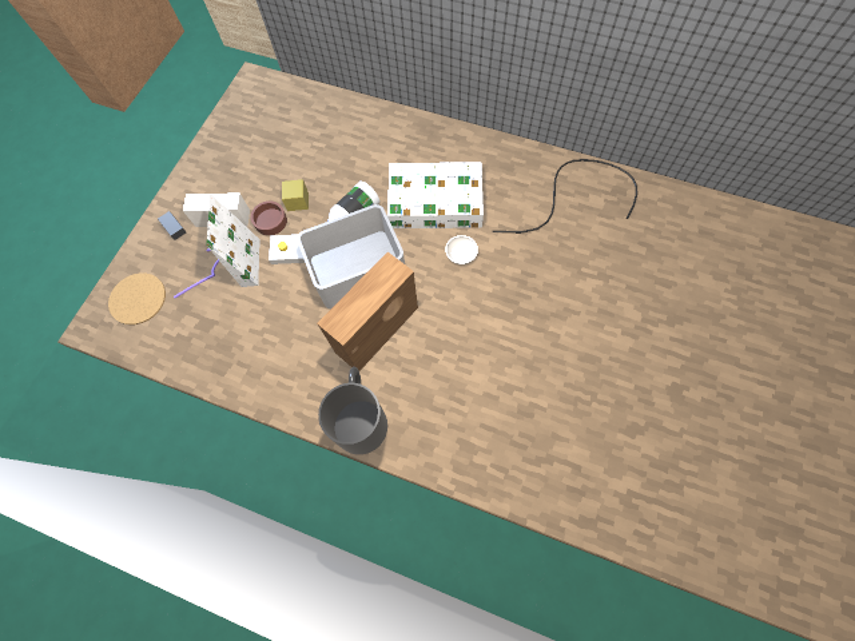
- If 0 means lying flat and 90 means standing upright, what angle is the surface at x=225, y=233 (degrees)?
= 79
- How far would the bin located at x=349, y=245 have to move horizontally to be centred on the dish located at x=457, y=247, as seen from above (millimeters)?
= 191
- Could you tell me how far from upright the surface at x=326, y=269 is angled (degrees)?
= 90
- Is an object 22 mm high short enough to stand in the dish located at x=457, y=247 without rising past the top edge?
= no
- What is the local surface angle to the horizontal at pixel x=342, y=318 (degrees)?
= 0
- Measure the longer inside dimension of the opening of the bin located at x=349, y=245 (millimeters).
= 145
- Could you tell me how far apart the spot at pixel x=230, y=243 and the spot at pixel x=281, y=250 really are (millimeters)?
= 97
